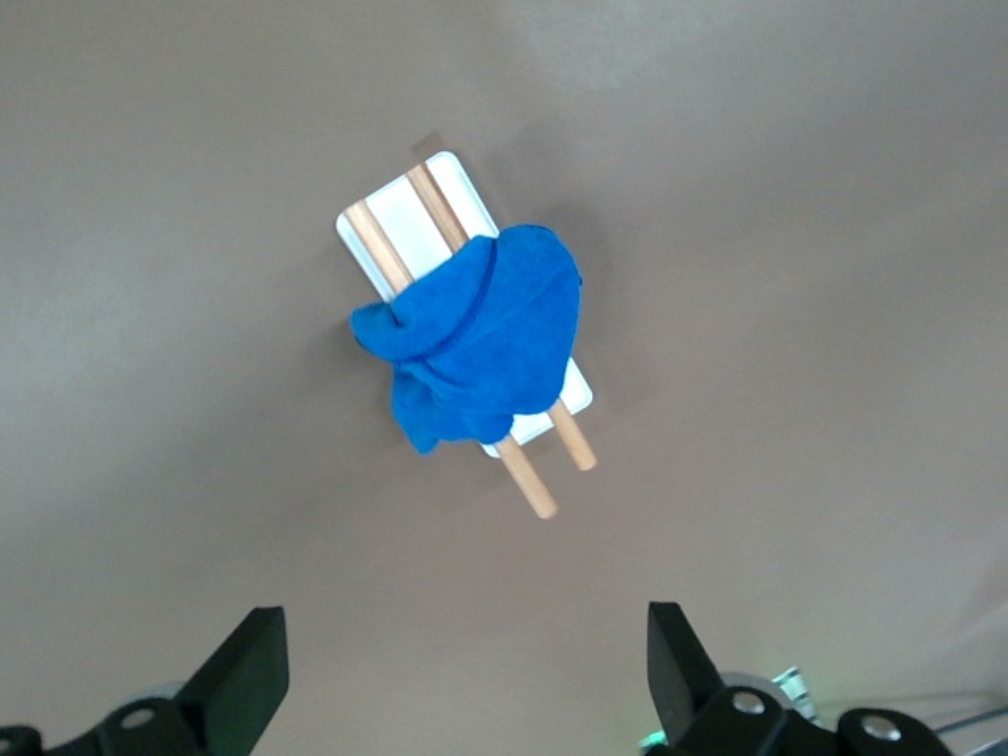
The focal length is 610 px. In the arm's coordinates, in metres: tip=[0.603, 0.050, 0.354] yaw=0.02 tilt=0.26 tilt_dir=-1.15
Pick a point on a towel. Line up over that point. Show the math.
Towel: pixel (481, 336)
Going straight down, the gripper lands at: (453, 372)
Error right in the image ≈ 0.017 m
Error up in the image ≈ 0.022 m
Image right, in the arm's axes = (cos(yaw), sin(yaw)) = (cos(0.02), sin(0.02)) = (1.000, 0.020)
Image up, in the arm's axes = (-sin(yaw), cos(yaw)) = (-0.020, 1.000)
Move = error right × image right + error up × image up = 0.017 × (1.000, 0.020) + 0.022 × (-0.020, 1.000) = (0.017, 0.022) m
Goal = tip + move = (0.603, 0.050) + (0.017, 0.022) = (0.620, 0.072) m
Distance to move = √(0.017² + 0.022²) = 0.028 m
Lined up to begin with (within 0.02 m)? 0.028 ≥ 0.02, so no
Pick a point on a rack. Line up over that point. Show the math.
Rack: pixel (457, 183)
Going straight down, the gripper lands at: (453, 372)
Error right in the image ≈ 0.011 m
Error up in the image ≈ 0.108 m
Image right, in the arm's axes = (cos(yaw), sin(yaw)) = (cos(0.02), sin(0.02)) = (1.000, 0.020)
Image up, in the arm's axes = (-sin(yaw), cos(yaw)) = (-0.020, 1.000)
Move = error right × image right + error up × image up = 0.011 × (1.000, 0.020) + 0.108 × (-0.020, 1.000) = (0.009, 0.108) m
Goal = tip + move = (0.603, 0.050) + (0.009, 0.108) = (0.612, 0.158) m
Distance to move = √(0.009² + 0.108²) = 0.108 m
Lined up to begin with (within 0.02 m)? 0.108 ≥ 0.02, so no
